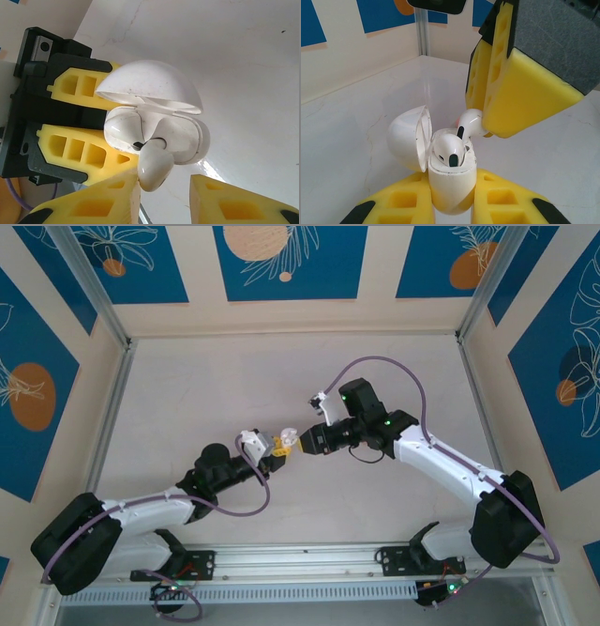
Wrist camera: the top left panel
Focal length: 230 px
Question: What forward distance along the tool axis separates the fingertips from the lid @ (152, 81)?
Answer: 1 centimetre

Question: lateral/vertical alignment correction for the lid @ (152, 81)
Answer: left by 1 centimetre, up by 4 centimetres

